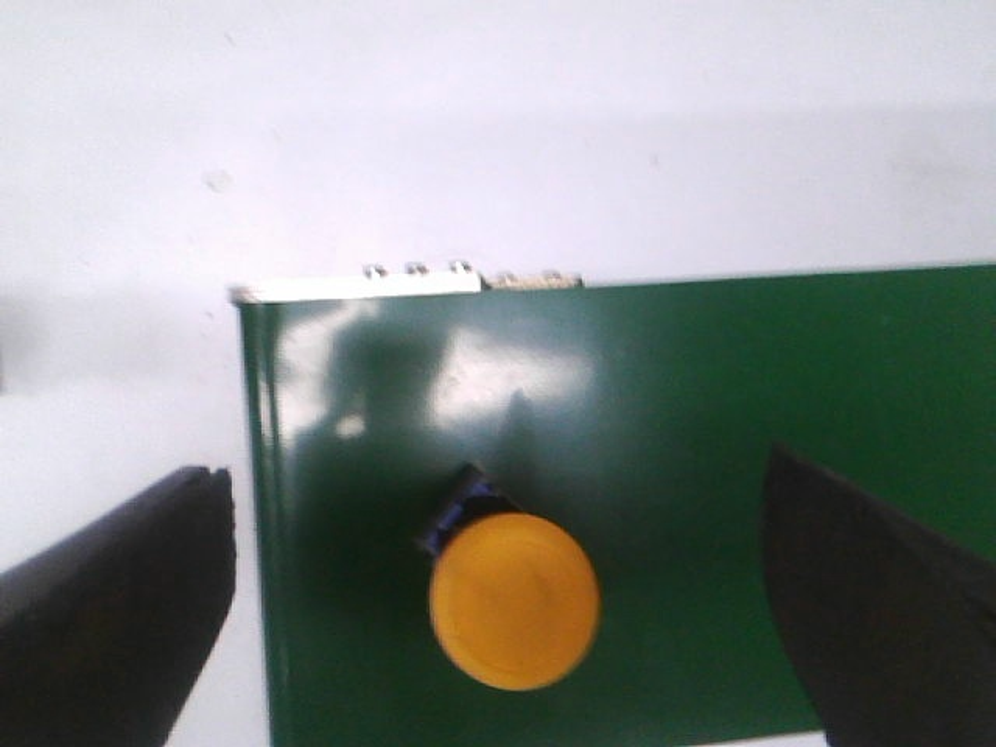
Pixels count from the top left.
How much more must the gripper move forward for its fingers to be level with the yellow button? I need it in cm. Digits only. -> 3.8
Where is the yellow button left-right relative to the gripper fingers, and how far? I need it in cm. -> right: 0.4
Which way, up or down in the wrist camera picture, should the jaws move so they point straight at the yellow button? -> down
